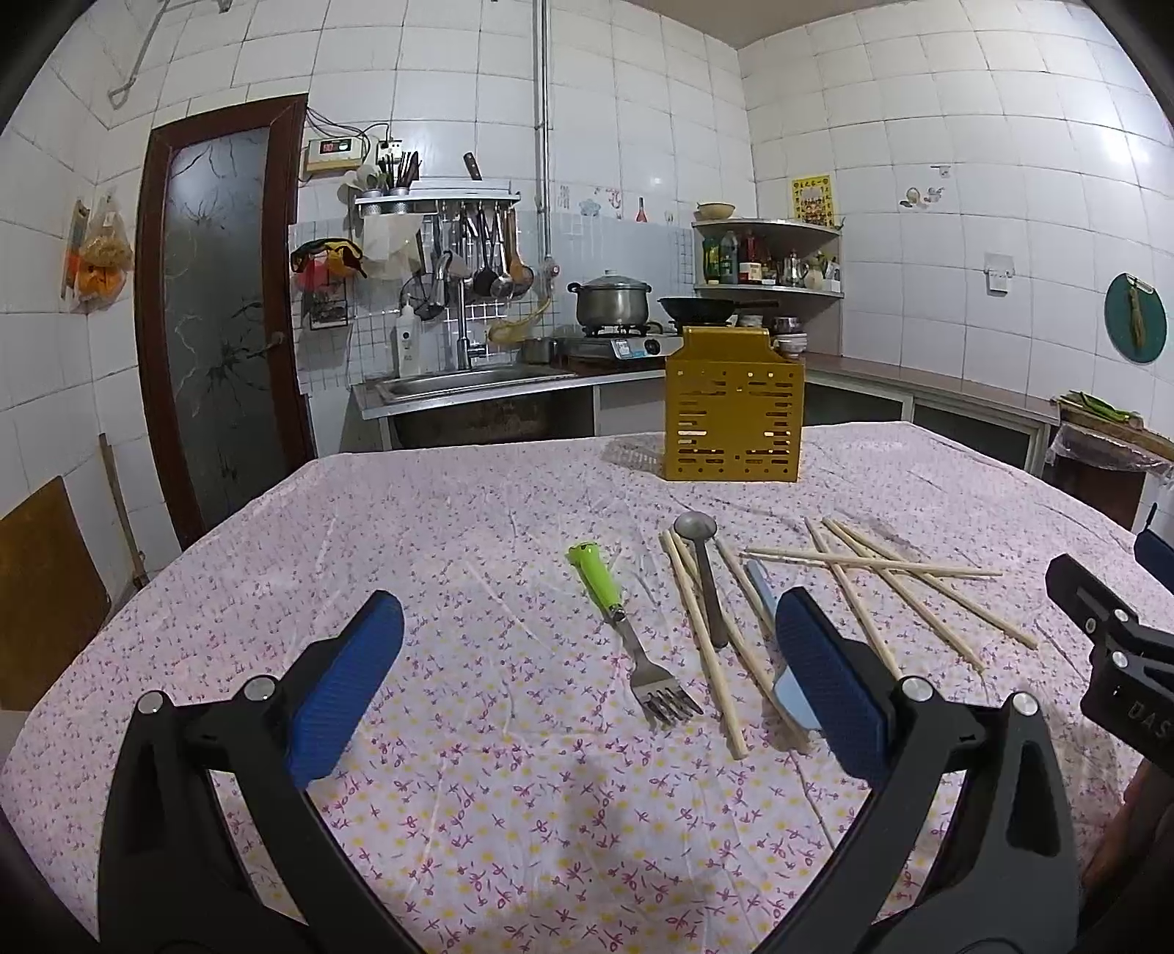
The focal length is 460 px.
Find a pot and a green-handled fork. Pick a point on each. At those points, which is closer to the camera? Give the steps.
Pot: pixel (609, 299), depth ≈ 139.9 cm
Green-handled fork: pixel (658, 690), depth ≈ 20.6 cm
Depths: 20.6 < 139.9
Closer: green-handled fork
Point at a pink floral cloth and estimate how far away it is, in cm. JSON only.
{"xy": [503, 793], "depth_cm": 14.9}
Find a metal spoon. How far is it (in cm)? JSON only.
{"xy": [695, 525], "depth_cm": 36.5}
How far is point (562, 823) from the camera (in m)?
0.14
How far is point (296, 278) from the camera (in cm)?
116.8
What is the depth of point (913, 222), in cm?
140.3
